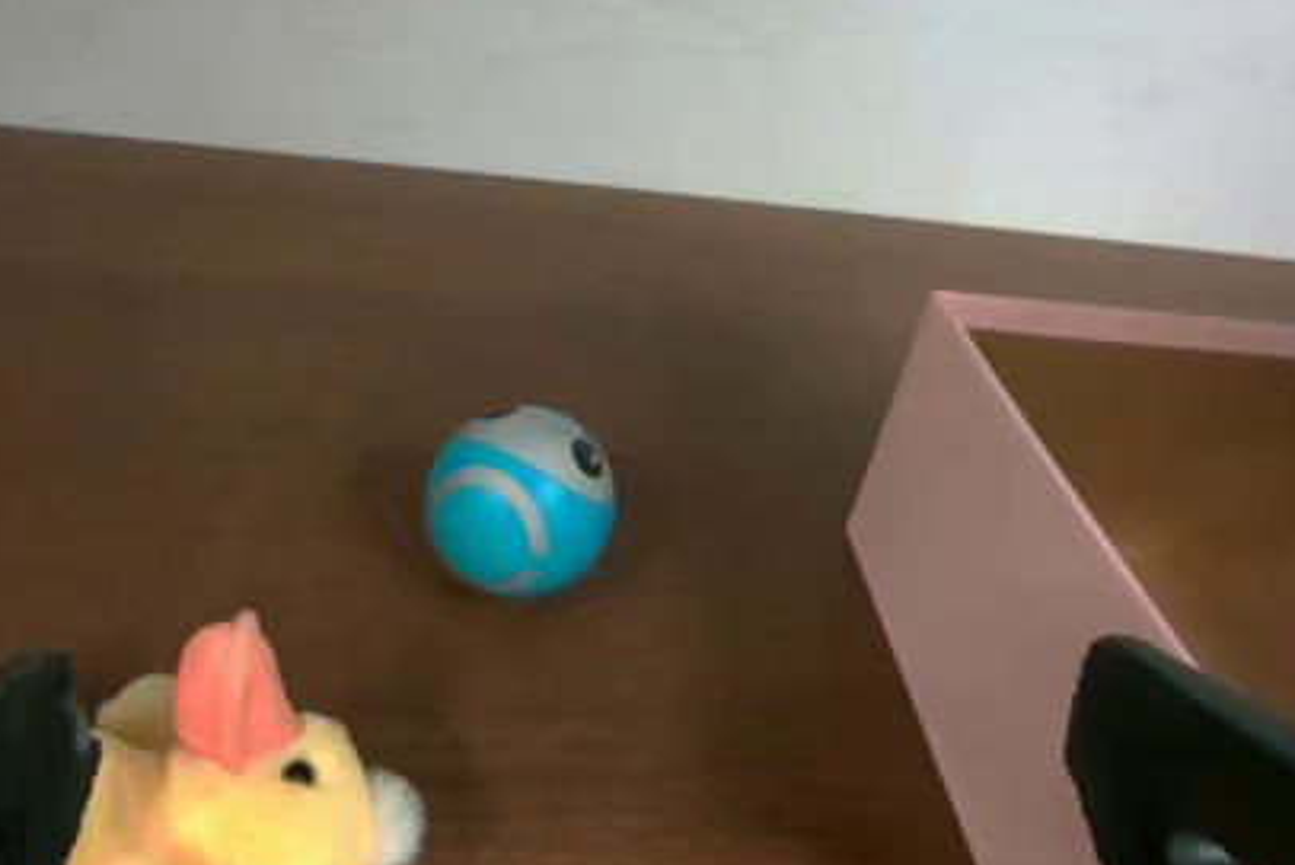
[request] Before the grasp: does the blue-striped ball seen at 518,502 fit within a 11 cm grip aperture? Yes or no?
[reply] yes
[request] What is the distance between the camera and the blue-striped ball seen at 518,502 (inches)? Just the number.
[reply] 11.7
